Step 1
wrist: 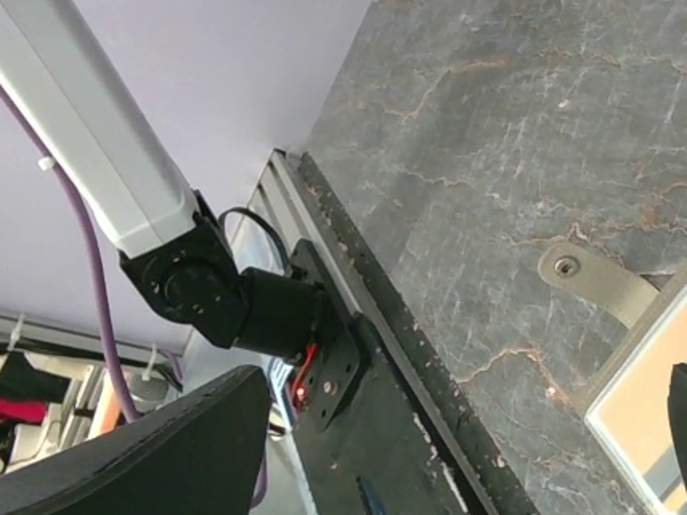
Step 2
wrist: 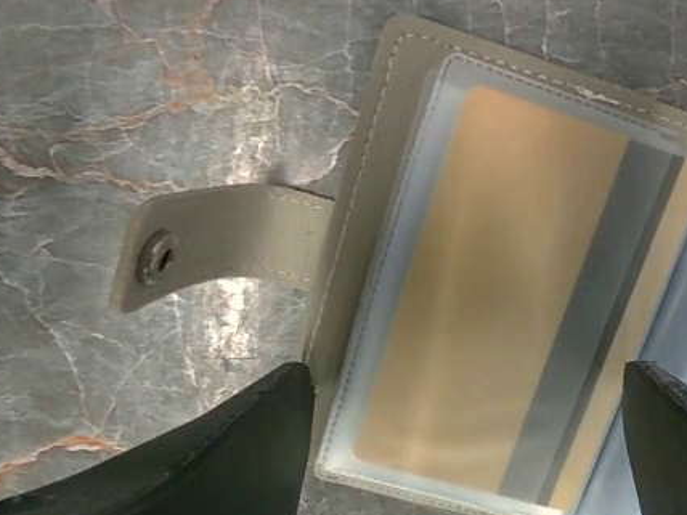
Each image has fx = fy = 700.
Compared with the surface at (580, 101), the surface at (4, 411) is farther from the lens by 0.037 m.
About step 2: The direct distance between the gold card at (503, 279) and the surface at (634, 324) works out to 0.031 m.
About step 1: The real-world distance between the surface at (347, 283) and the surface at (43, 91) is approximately 0.233 m.
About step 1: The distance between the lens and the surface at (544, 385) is 0.320 m.
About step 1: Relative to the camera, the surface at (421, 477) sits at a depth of 0.387 m.
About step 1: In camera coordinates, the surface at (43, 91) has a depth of 0.427 m.
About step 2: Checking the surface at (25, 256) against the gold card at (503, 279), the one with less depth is the gold card at (503, 279).
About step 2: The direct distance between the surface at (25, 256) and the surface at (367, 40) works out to 0.090 m.
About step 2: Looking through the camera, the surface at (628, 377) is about 0.138 m away.
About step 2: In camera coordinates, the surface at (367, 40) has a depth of 0.148 m.
